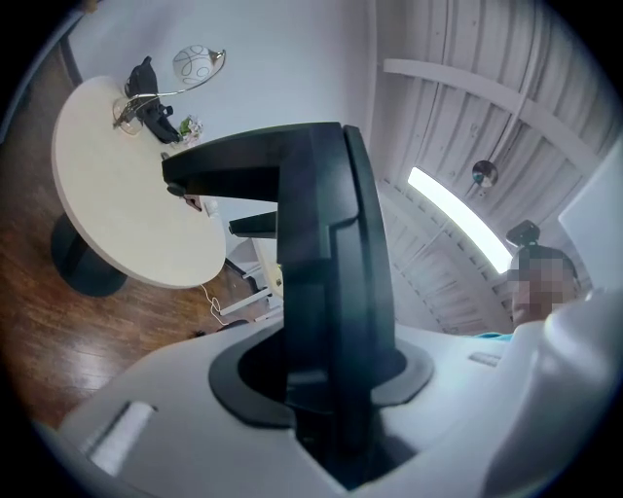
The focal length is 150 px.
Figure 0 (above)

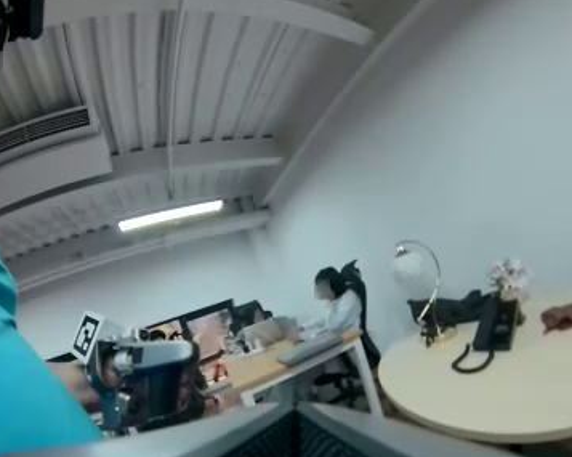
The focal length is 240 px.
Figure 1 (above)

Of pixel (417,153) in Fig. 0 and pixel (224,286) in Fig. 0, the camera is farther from pixel (224,286) in Fig. 0.
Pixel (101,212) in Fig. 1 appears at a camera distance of 9.1 feet.
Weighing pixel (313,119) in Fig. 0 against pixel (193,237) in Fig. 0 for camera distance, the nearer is pixel (193,237) in Fig. 0.
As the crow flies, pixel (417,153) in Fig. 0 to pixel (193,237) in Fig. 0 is 7.2 feet.
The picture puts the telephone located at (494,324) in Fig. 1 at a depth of 1.7 feet.
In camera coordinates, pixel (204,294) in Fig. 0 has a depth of 4.3 feet.
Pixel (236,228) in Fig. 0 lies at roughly 0.5 feet from the camera.
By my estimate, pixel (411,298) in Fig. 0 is 8.9 feet from the camera.
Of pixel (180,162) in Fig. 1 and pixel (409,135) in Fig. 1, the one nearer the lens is pixel (409,135) in Fig. 1.
